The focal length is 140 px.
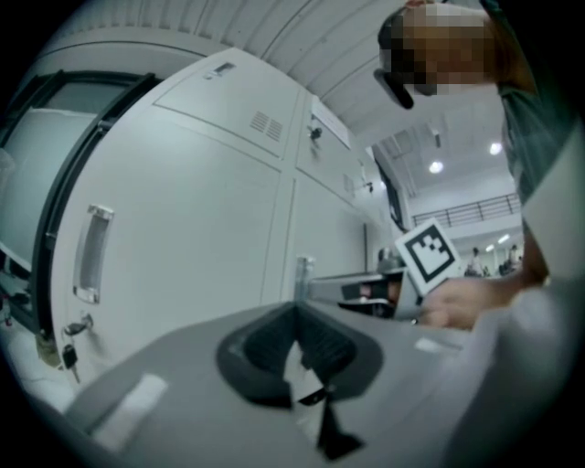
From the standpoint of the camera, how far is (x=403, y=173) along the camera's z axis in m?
4.341

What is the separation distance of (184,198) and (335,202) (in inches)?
12.04

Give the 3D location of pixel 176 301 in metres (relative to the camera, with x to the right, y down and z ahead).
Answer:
(-0.131, 0.075, 0.118)

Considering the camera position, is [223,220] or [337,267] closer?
[223,220]

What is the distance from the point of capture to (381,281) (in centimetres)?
13.0

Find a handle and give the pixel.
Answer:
(92, 252)

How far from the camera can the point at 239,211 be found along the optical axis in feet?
0.598

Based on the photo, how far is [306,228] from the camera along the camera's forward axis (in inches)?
9.99

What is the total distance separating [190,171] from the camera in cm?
14.6

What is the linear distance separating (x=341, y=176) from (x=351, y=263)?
0.820ft

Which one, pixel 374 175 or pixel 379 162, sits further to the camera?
pixel 379 162

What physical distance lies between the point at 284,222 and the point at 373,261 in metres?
0.320

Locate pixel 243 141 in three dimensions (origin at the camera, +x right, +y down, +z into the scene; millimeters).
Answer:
(-85, -159, 200)

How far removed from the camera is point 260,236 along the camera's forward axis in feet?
0.648

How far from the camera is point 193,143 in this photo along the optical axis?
0.149 metres

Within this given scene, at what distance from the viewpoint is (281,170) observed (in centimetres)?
24.2

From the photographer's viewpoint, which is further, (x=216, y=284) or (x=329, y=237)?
(x=329, y=237)

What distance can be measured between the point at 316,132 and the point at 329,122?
0.650 feet
